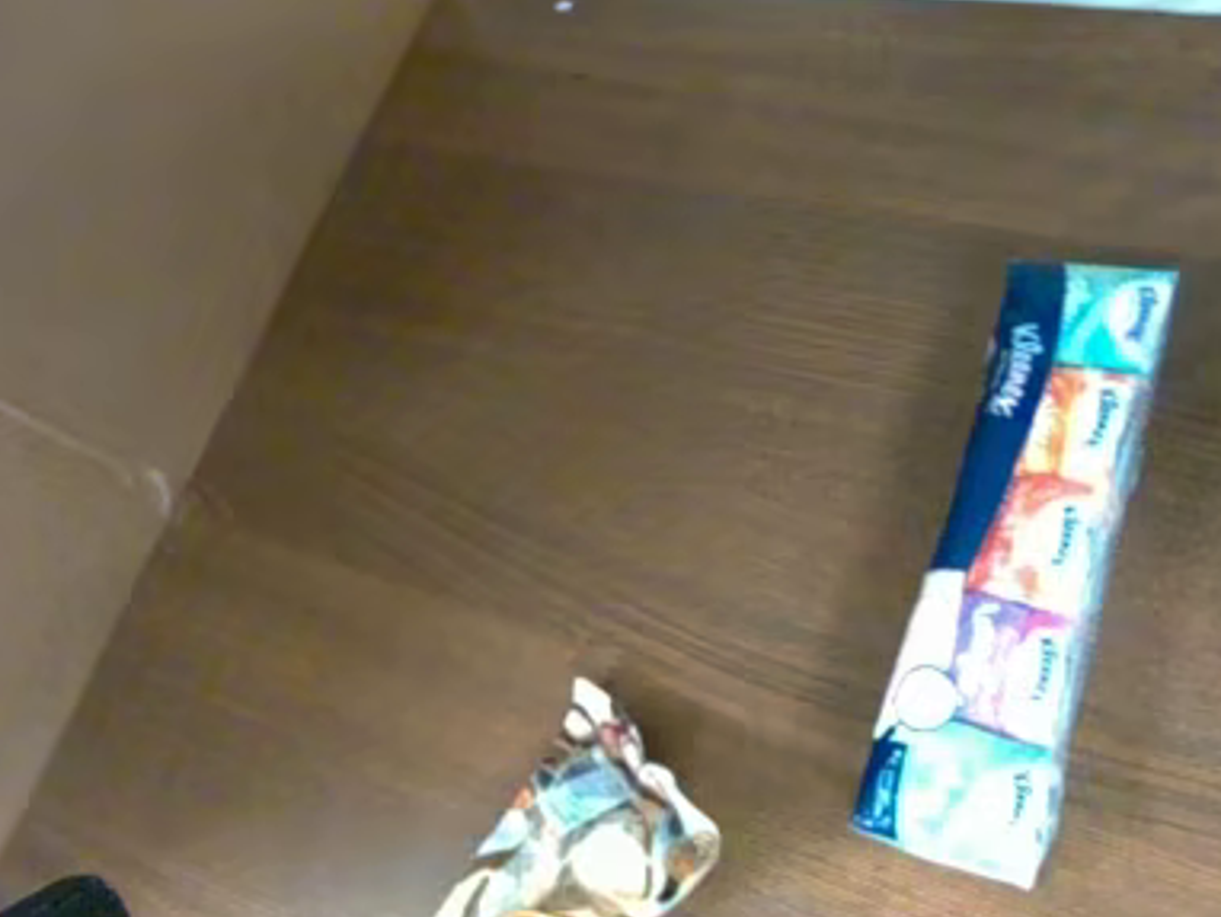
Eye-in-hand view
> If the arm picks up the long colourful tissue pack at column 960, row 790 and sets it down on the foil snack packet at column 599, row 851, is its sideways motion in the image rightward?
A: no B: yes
A
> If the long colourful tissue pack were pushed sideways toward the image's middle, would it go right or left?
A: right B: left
B
